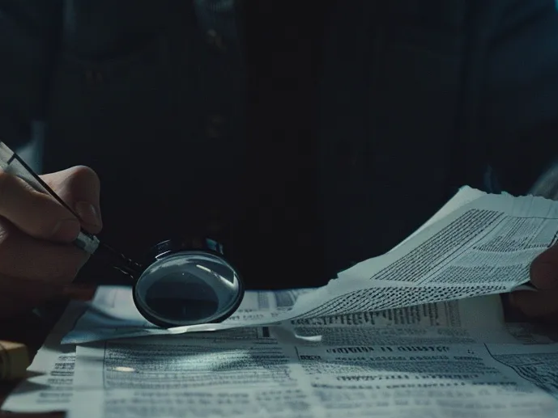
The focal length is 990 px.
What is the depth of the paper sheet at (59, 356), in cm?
68.3
